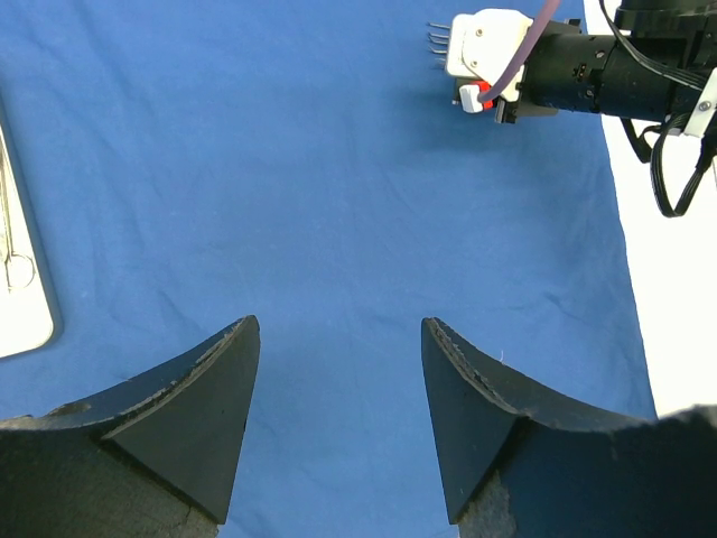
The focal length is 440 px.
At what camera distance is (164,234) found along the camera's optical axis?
335 millimetres

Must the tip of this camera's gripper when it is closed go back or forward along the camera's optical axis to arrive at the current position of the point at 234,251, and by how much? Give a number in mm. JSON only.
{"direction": "forward", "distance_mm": 205}

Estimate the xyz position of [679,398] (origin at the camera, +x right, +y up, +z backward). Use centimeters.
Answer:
(40.3, -15.5, -54.3)

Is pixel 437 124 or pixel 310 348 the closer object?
pixel 310 348

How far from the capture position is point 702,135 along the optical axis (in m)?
0.270

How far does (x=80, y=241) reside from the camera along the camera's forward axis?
0.312 metres

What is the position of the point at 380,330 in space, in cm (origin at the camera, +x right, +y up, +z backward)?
(2.2, -5.0, -39.7)

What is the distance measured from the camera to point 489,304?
44.5 centimetres

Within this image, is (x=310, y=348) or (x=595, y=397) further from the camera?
(x=595, y=397)

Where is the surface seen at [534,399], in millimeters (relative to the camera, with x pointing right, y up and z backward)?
(32, -23, -79)

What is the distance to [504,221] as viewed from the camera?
46.3 centimetres

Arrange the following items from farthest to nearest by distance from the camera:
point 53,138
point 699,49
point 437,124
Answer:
point 437,124 → point 53,138 → point 699,49

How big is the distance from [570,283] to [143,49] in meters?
0.470

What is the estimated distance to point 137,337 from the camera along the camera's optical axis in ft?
1.052

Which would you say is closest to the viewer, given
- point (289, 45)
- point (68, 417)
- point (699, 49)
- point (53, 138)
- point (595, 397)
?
point (68, 417)

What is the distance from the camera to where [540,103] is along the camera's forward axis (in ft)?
1.208

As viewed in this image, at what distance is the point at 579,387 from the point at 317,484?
0.996 ft

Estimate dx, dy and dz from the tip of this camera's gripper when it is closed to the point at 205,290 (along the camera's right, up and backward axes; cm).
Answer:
(-11.2, 0.4, -19.3)

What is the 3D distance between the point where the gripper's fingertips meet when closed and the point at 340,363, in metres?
0.237

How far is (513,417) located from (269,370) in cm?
31.0

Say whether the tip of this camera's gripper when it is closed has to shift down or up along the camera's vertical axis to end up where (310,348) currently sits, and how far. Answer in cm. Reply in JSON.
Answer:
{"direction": "down", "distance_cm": 4.5}

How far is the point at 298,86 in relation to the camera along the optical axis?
39.0 centimetres

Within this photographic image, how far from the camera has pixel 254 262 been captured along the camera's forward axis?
14.16 inches

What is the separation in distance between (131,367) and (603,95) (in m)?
0.398

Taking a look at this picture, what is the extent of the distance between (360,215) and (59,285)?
0.240m

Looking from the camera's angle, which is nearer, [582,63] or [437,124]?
[582,63]

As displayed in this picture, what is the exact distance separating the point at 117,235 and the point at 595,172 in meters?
0.512
